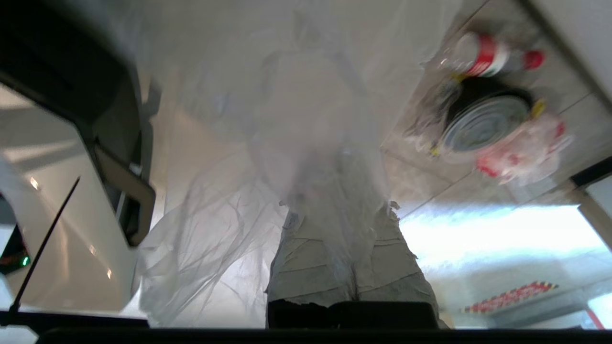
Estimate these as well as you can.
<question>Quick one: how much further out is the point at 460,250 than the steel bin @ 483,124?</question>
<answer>Around 679 mm deeper.</answer>
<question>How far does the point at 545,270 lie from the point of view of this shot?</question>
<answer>Maybe 1769 mm.</answer>
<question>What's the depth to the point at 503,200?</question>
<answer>Roughly 1029 mm.</answer>
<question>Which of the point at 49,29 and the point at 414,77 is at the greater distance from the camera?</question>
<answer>The point at 414,77, I'd say.</answer>
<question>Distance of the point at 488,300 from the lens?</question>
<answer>2067 mm.</answer>
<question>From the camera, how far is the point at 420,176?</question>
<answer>Looks like 811 mm.</answer>
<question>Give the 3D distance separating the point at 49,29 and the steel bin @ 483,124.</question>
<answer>Just about 706 mm.</answer>
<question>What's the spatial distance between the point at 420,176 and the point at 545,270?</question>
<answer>roughly 1545 mm</answer>
